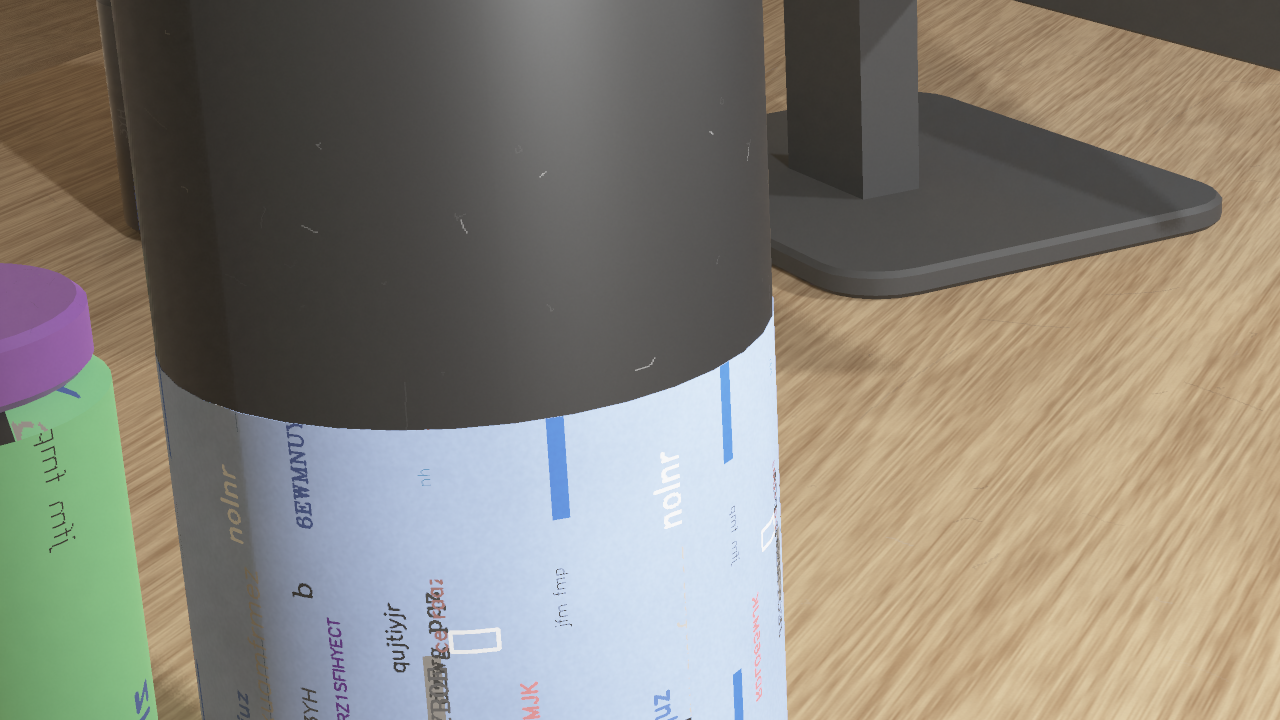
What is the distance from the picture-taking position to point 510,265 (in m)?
0.30

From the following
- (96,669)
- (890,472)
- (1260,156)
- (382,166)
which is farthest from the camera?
(1260,156)

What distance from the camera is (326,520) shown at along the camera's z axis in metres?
0.31

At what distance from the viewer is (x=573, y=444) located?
0.31m

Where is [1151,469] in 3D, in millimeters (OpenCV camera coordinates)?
(143, 31, 670)

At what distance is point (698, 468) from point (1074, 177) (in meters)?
0.62

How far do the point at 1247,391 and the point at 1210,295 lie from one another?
0.09 meters

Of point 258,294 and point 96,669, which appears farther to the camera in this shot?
point 96,669

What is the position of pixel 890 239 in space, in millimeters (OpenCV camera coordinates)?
(89, -43, 851)

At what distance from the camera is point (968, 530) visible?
0.64 m

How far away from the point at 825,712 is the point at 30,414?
0.624 ft

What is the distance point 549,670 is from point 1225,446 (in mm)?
409

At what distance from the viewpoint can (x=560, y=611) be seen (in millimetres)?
313

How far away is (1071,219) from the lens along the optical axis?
86.2cm

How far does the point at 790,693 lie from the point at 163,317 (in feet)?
0.88

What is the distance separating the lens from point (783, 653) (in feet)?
1.16

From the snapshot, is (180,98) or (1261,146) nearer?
(180,98)

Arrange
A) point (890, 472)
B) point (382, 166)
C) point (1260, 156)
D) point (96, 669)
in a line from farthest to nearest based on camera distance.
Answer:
1. point (1260, 156)
2. point (890, 472)
3. point (96, 669)
4. point (382, 166)

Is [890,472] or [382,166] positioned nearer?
[382,166]

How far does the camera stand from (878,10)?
878 mm

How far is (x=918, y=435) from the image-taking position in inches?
27.67

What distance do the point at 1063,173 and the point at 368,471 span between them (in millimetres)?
649

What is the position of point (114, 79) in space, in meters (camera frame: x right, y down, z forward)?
(-0.199, -0.106, 0.906)
